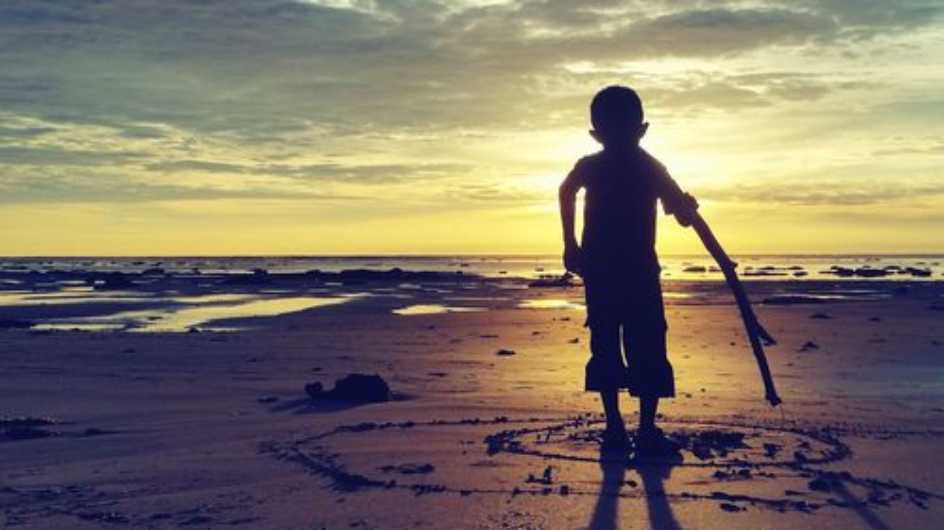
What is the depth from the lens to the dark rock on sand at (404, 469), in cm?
606.1
